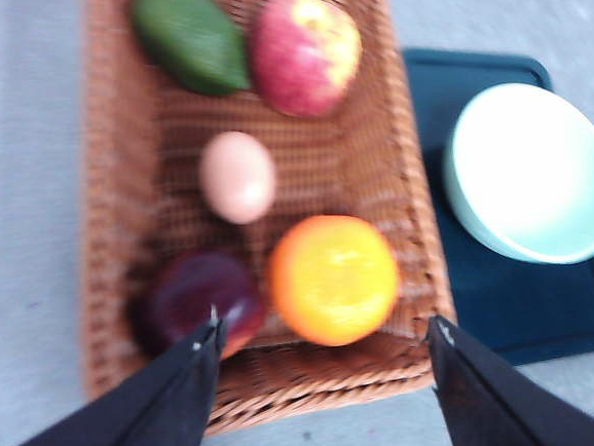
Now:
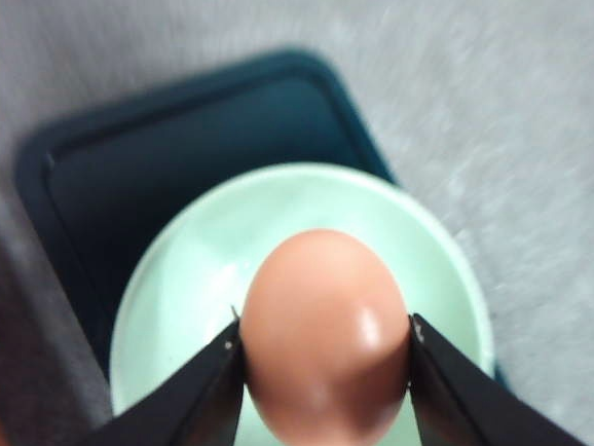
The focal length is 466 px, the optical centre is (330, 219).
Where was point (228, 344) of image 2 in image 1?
on the gripper
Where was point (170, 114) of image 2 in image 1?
[460, 68]
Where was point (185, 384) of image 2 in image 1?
on the gripper
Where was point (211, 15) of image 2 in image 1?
[487, 31]
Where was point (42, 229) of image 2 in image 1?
hidden
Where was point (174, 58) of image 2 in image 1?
[466, 44]
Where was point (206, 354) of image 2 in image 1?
on the gripper
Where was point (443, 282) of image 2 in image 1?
out of view
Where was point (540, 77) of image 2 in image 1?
out of view
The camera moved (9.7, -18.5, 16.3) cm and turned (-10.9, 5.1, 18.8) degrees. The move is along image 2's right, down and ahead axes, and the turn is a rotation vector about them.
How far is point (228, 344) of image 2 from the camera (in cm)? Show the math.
Match in image 1: it moves with the camera, so can't triangulate
Depth ≈ 10.8 cm
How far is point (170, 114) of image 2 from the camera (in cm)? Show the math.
Match in image 1: (460, 68)
Lens distortion: small
Without the rotation = (460, 68) rotated by (10.9, -5.1, -18.8) degrees = (352, -64)
Parallax in x = 352 - 170 = 182 px
Pixels from centre = 352 - 330 = 22 px
Depth = (focal length · move right - pixels from centre · move ahead) / parallax = (466 · 9.7 - 22 · 16.3) / 182 = (4520.2 - 358.6) / 182 = 4161.6 / 182 = 22.9 cm
